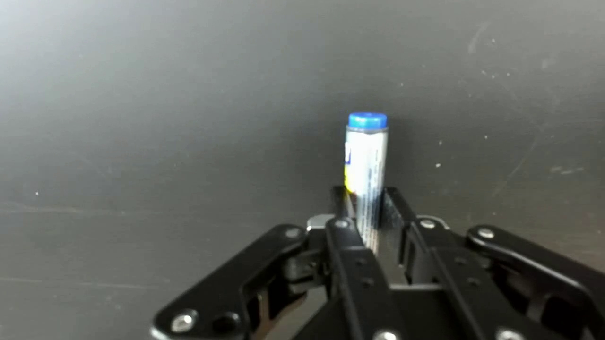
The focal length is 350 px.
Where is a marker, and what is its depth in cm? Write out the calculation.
Position in the image: (366, 138)
Edge pixels: (345, 180), (382, 183)
Apparent size = √((382 − 345)² + (183 − 180)²) = 37 px
True size ≈ 1.8 cm
Distance from the camera = focal length × true size / apparent size = 350 × 1.8 / 37 = 17.0 cm
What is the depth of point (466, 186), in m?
0.199
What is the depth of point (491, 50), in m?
0.170
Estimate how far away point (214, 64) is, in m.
0.177
